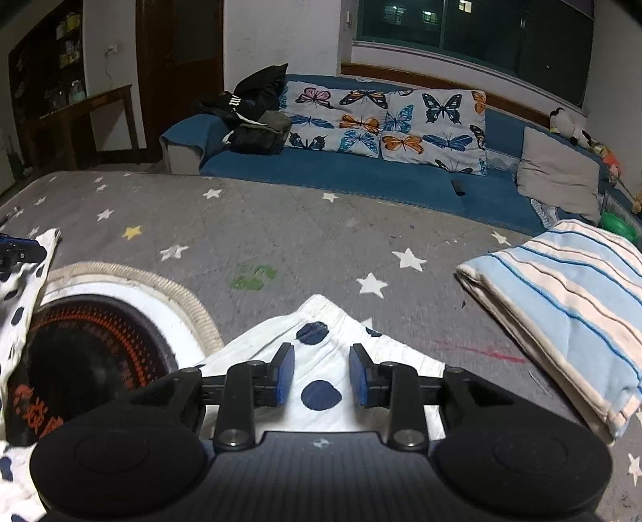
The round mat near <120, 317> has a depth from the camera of 19 centimetres.
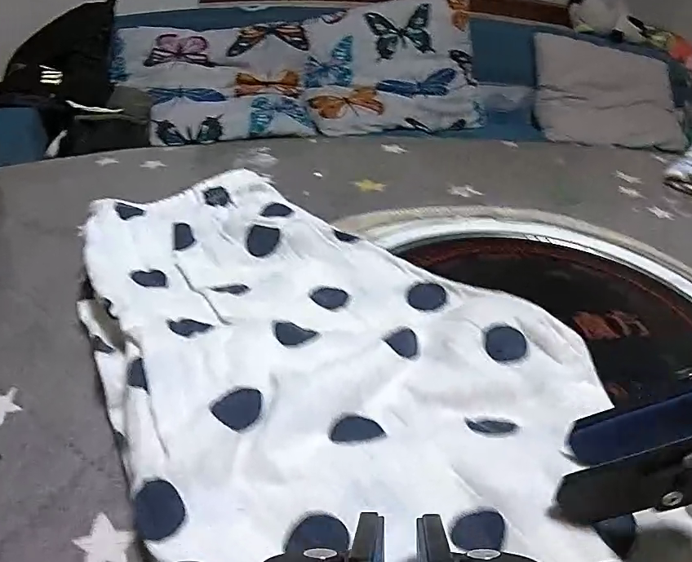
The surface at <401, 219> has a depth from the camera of 43 centimetres.
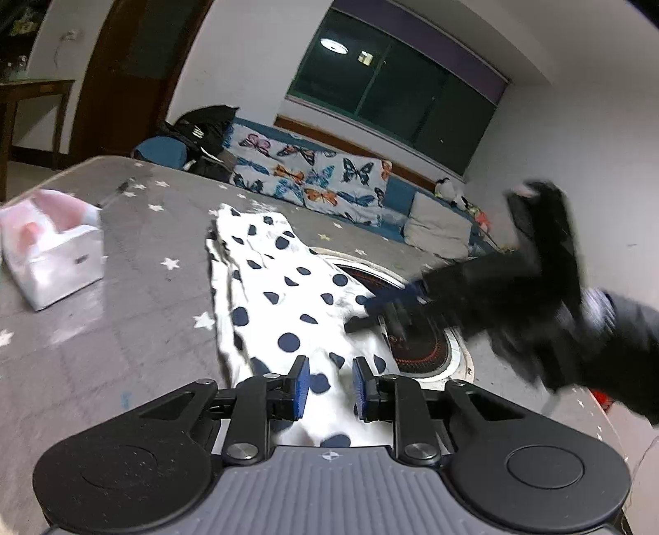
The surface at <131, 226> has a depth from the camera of 34 centimetres.
